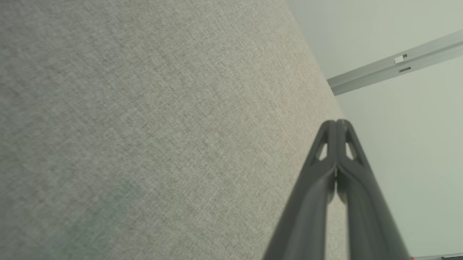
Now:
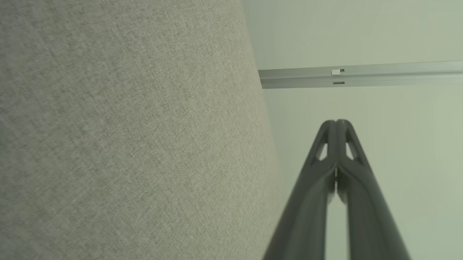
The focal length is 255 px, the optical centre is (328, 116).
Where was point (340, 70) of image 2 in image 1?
[403, 56]
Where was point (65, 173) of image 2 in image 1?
[202, 177]
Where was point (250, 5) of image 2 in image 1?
[304, 23]
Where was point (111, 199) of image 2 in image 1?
[237, 195]
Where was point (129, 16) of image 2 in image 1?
[216, 50]
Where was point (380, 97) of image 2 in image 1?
[454, 71]
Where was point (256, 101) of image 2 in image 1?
[330, 103]
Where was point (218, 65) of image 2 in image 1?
[290, 77]
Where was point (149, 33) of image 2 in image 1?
[233, 61]
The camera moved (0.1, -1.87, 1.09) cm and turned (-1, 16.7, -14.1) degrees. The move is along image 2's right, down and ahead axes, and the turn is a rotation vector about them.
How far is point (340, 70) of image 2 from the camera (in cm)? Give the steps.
Same point in image 1: (403, 56)
Lens distortion: small
Without the rotation = (403, 56) rotated by (1, -16.7, 14.1) degrees = (340, 65)
Parallax in y = 65 - 70 = -5 px, too small to triangulate
Depth by eye ≈ 70.5 cm
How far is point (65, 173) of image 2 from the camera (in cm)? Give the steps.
Same point in image 1: (202, 177)
Lens distortion: too large to triangulate
Depth by eye ≈ 12.0 cm
